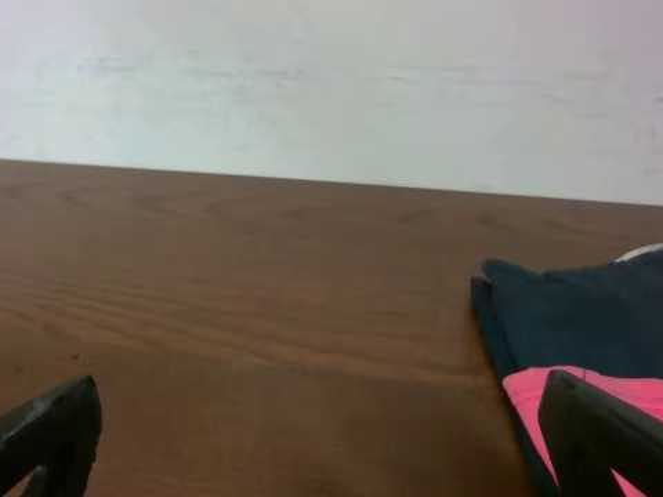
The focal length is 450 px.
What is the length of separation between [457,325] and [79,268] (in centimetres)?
35.7

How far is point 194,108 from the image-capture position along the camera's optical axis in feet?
1.948

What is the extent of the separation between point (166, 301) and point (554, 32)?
49.6 centimetres

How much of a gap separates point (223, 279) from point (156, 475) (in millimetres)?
194

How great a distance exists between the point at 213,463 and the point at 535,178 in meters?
0.503

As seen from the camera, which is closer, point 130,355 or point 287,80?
point 130,355

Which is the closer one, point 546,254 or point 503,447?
point 503,447

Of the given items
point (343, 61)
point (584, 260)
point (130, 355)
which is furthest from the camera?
point (343, 61)

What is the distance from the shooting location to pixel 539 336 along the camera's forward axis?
0.312 meters

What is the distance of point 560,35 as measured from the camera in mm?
498

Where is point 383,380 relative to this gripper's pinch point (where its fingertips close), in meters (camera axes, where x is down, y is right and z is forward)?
(0.059, 0.040, 0.226)

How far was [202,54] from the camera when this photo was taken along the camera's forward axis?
558mm

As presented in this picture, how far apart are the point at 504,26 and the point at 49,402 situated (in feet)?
1.834

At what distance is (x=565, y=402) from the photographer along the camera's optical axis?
0.088m

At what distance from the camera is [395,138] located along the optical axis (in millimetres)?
574

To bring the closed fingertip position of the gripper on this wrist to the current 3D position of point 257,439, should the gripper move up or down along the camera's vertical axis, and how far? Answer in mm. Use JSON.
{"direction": "down", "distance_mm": 84}

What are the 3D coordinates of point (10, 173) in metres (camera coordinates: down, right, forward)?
(-0.109, -0.466, 0.628)

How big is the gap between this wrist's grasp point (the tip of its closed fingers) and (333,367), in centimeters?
24.1

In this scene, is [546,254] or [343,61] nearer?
[546,254]

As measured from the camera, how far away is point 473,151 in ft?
1.870

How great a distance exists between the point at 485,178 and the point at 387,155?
0.130 meters

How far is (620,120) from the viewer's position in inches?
20.89

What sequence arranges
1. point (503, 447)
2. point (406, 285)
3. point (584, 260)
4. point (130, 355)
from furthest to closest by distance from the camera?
1. point (584, 260)
2. point (406, 285)
3. point (130, 355)
4. point (503, 447)

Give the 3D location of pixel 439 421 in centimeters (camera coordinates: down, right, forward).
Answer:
(11.2, 7.0, 29.2)

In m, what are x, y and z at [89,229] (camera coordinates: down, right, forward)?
(-0.021, -0.273, 0.492)

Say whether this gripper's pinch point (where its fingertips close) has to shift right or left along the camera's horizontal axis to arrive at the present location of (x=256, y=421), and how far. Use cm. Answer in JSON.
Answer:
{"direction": "left", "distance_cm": 4.5}

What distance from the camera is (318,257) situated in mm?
456
